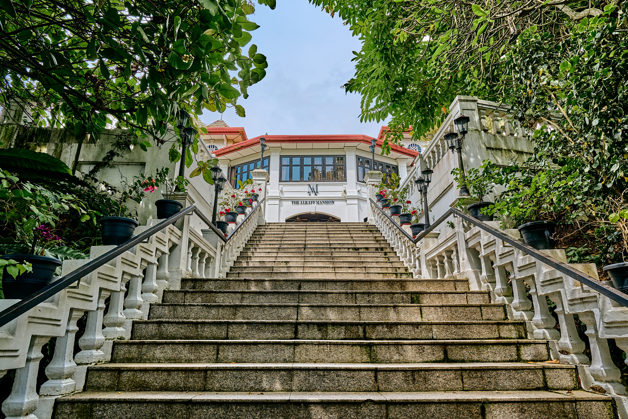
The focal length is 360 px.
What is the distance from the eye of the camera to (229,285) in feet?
18.1

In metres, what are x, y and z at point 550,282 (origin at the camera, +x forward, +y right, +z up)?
(3.61, 2.36, -0.73)

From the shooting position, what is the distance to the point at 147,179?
6.20 meters

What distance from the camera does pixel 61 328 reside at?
2844mm

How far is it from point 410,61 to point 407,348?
6.74 meters

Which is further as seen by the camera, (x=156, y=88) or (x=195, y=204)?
(x=195, y=204)

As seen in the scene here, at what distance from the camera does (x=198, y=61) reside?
251 centimetres

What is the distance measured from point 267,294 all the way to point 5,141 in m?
6.33

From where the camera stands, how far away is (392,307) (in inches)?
174

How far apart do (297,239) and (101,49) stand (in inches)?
313

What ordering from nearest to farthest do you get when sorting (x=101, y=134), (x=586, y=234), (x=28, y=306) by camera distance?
(x=28, y=306) < (x=586, y=234) < (x=101, y=134)

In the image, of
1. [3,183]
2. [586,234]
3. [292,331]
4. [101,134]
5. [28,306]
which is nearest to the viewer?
[28,306]

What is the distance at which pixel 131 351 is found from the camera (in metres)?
3.59

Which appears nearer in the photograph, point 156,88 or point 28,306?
point 28,306

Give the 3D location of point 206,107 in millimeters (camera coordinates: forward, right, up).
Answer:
(3560, -1085, 1030)

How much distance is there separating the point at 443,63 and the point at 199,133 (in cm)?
427

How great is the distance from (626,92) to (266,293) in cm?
452

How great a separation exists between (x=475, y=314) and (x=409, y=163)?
60.6 ft

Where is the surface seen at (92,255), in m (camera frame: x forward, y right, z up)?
(3.41, -2.14, -0.45)

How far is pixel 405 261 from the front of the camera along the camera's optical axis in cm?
762

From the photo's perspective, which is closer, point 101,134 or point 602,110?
point 602,110

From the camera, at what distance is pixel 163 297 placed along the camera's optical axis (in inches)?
188

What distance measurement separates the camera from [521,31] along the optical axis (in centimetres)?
563
